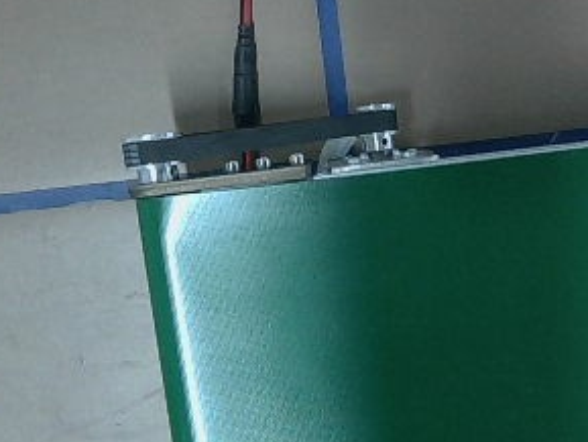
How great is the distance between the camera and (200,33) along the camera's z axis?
475 millimetres

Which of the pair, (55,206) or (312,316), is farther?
(55,206)

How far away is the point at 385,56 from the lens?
0.472 m

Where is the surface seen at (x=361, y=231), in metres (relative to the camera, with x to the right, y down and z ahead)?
(0.029, 0.004, 0.411)

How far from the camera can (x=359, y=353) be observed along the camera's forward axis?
417 millimetres

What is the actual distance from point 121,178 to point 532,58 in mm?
216

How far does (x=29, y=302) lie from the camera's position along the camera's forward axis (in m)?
0.498

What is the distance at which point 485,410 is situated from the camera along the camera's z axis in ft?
1.369

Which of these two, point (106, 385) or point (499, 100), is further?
point (106, 385)

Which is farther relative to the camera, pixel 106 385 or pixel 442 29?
pixel 106 385

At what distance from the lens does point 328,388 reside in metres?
0.420

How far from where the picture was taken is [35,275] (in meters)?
0.496

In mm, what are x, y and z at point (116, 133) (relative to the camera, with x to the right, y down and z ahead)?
(-89, -44, 484)

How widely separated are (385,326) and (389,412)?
39mm

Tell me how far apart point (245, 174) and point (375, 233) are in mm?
62

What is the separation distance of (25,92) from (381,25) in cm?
18.2

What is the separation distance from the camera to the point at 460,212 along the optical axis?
408 mm

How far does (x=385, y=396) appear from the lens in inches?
16.50

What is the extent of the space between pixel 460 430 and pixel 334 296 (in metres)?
0.084

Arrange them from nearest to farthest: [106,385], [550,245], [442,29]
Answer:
[550,245] → [442,29] → [106,385]

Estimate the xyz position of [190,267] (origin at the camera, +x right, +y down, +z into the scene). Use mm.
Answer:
(-46, 21, 417)

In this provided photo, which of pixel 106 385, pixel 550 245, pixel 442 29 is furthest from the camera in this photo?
pixel 106 385

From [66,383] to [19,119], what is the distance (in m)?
0.140
